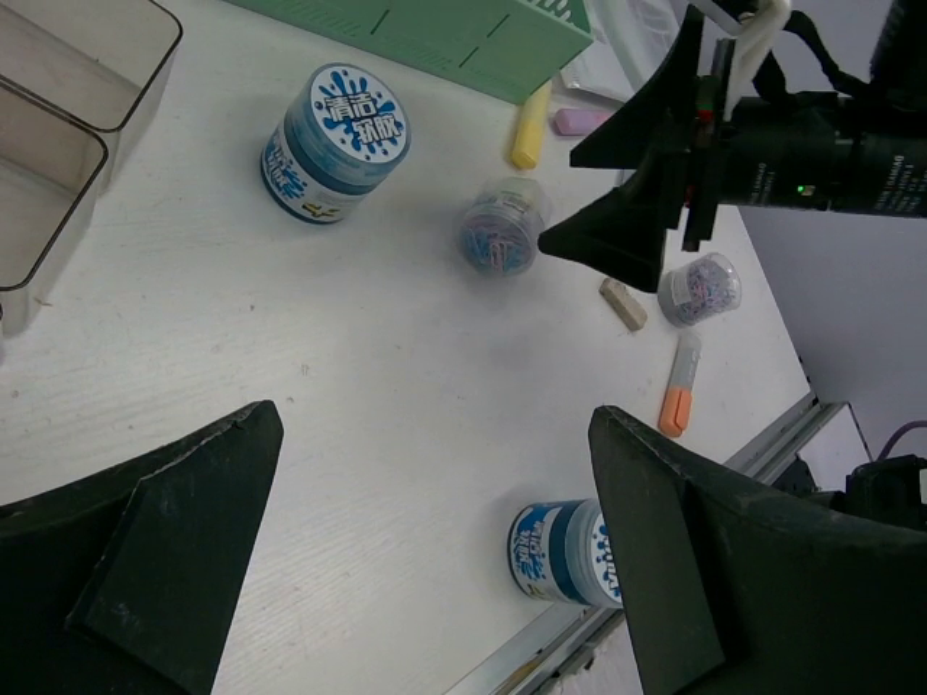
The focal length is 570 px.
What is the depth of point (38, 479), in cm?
24.1
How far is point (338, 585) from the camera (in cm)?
30.5
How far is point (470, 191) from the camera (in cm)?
44.6
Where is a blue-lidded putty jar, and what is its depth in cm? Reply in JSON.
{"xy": [342, 136], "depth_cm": 29.8}
